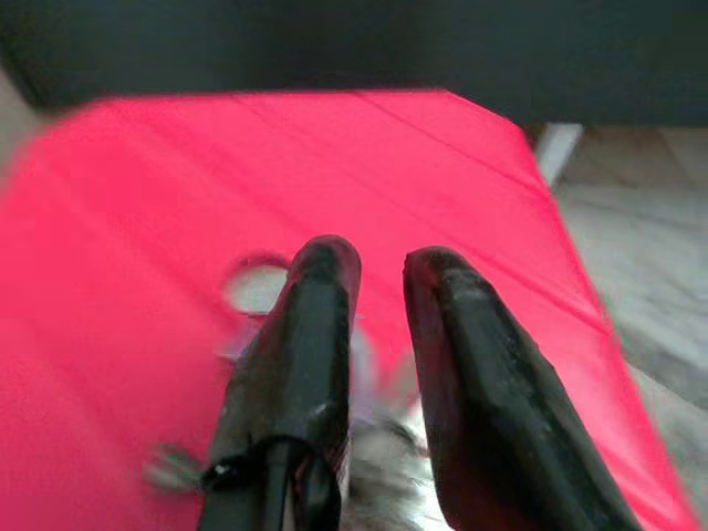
between the spot at pixel (450, 351) and the spot at pixel (108, 445) which is further from camera -> That's the spot at pixel (108, 445).
Pick the nearer of the spot at pixel (30, 194) and the spot at pixel (224, 322). -> Closer: the spot at pixel (224, 322)
Is the spot at pixel (659, 177) more than 50 inches from where the picture was taken? Write 1 for yes and 0 for no. -> 0
How far back from the lens is the spot at pixel (502, 129)? -> Estimated at 10.0 inches.
